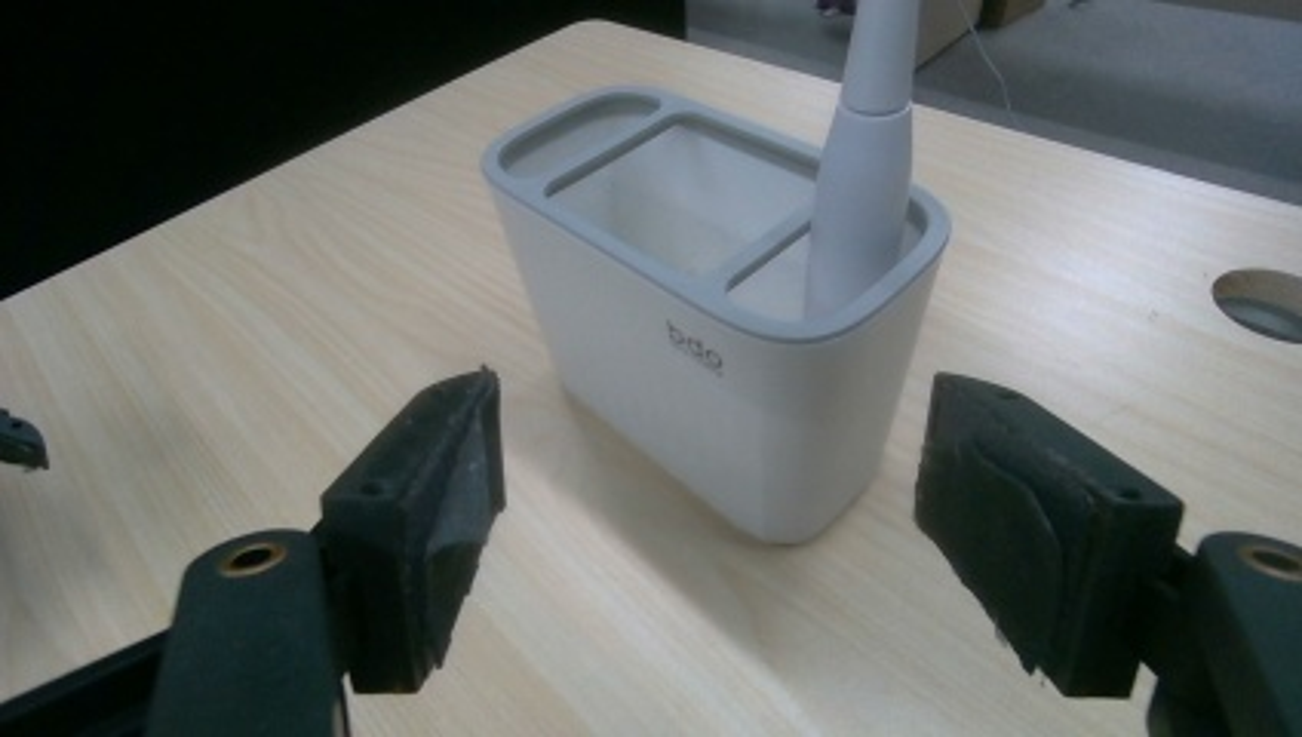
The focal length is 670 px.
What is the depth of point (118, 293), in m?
0.398
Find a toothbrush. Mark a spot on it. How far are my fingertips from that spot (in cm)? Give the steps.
Where the fingertips would meet: at (702, 407), depth ~ 11.2 cm
Toothbrush: at (864, 167), depth ~ 15.7 cm
Forward = object depth - fingertip depth = 15.7 - 11.2 = 4.5 cm
Right of the fingertips ~ 4.2 cm
Down from the fingertips ~ -5.4 cm
Straight-line distance = sqrt(forward**2 + right**2 + down**2) = sqrt(4.5**2 + 4.2**2 + (-5.4)**2) = 8.2 cm
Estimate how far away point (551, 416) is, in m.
0.298
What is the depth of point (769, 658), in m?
0.219
